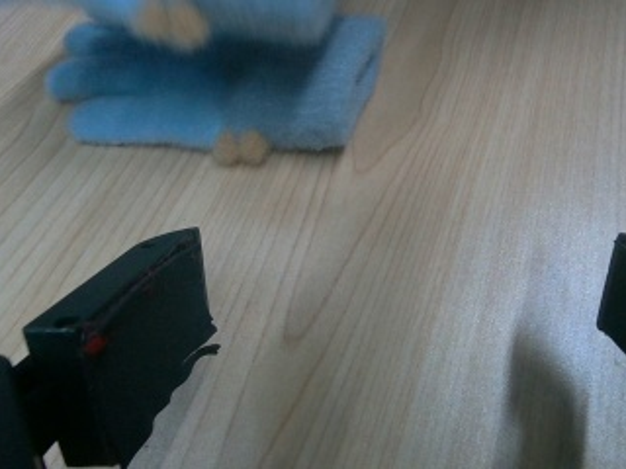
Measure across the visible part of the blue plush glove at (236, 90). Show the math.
True size ≈ 12.3 cm
Endpoints: (52, 95), (370, 88)
Size in the image = √((370 − 52)² + (95 − 88)²) = 318 px
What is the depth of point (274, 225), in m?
0.13
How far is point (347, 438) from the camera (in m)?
0.10
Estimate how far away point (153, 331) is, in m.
0.07
